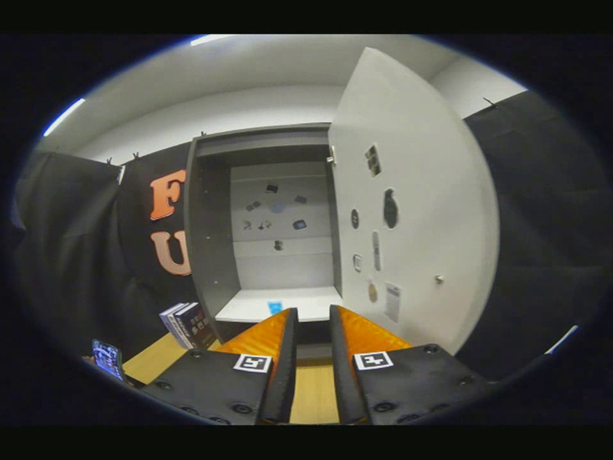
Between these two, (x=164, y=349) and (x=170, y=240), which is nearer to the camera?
(x=164, y=349)

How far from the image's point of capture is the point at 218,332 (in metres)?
0.518

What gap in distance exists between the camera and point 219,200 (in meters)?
0.678

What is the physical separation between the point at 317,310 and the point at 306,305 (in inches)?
2.23

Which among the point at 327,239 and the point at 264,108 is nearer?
the point at 327,239

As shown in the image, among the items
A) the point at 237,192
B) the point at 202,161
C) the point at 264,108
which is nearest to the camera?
the point at 202,161

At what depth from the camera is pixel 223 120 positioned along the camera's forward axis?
1.114 metres

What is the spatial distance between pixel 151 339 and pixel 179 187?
100.8 centimetres

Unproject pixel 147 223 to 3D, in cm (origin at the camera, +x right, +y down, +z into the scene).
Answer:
(-86.9, -5.3, 90.1)

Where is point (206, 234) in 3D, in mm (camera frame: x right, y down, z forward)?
(-295, 14, 570)

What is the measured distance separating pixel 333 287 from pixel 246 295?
0.344 metres

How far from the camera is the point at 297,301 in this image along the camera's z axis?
65.9cm

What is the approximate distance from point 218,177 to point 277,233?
32.7 centimetres

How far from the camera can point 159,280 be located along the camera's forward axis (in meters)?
0.913

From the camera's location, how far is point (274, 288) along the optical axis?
800mm

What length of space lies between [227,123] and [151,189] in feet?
2.172

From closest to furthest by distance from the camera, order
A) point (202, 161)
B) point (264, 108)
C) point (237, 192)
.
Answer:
point (202, 161), point (237, 192), point (264, 108)

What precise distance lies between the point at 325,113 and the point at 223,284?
4.178 ft

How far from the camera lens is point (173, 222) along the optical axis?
36.05 inches

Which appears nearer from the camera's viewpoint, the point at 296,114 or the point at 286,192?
the point at 286,192

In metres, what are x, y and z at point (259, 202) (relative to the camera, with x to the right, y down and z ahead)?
(-0.182, -0.121, 0.791)

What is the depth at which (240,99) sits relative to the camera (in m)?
1.121

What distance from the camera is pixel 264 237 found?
2.617 feet
